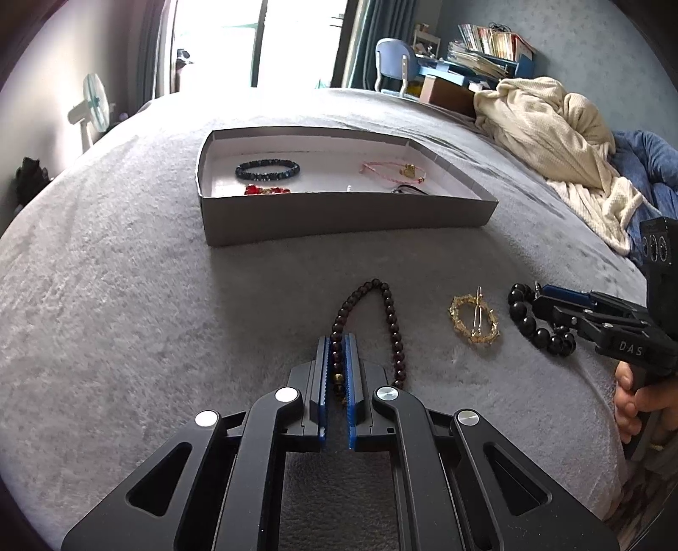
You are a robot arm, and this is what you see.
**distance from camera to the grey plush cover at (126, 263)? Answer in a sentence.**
The grey plush cover at (126, 263) lies at roughly 133mm from the camera.

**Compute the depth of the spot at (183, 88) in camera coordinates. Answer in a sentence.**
The photo places the spot at (183, 88) at a depth of 1794mm.

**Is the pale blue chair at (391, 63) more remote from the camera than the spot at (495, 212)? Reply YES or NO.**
YES.

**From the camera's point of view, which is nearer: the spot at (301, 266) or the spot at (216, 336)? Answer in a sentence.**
Of the spot at (216, 336) and the spot at (301, 266), the one nearer the lens is the spot at (216, 336).

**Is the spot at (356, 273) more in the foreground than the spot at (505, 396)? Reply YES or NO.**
NO.

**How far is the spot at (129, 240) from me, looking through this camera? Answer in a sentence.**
Judging by eye, the spot at (129, 240) is 147mm from the camera.

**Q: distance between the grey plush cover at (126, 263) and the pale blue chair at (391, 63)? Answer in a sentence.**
distance from the grey plush cover at (126, 263) to the pale blue chair at (391, 63) is roughly 1643mm

